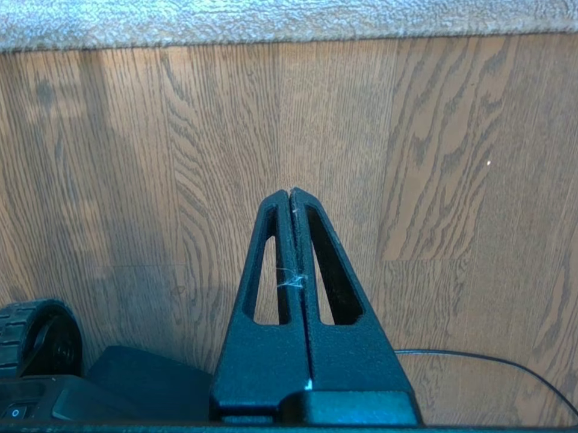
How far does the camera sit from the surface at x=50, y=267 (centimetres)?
49.9 centimetres from the camera.
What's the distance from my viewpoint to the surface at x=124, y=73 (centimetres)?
Estimated at 40.8 centimetres.
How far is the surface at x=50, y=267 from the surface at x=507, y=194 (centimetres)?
It's about 59.8 centimetres.
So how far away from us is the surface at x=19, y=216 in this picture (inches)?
About 18.4 inches from the camera.
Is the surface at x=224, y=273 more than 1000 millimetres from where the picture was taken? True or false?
false
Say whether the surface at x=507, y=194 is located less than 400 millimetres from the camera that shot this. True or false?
false
